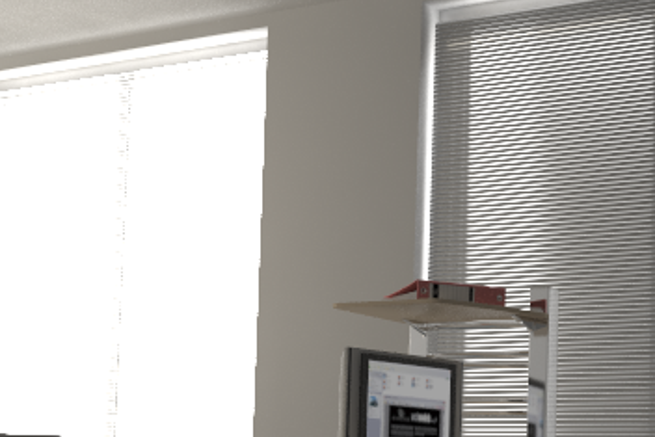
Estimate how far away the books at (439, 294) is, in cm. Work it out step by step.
Edge pixels: (386, 296), (505, 304)
Physical span ≈ 39.4 cm
Span in the image = √((505 - 386)² + (304 - 296)²) = 119 px
Focal length ≈ 1650 px
Depth = focal length × physical span / span in the image = 1650 × 39.4 / 119 = 546.3 cm
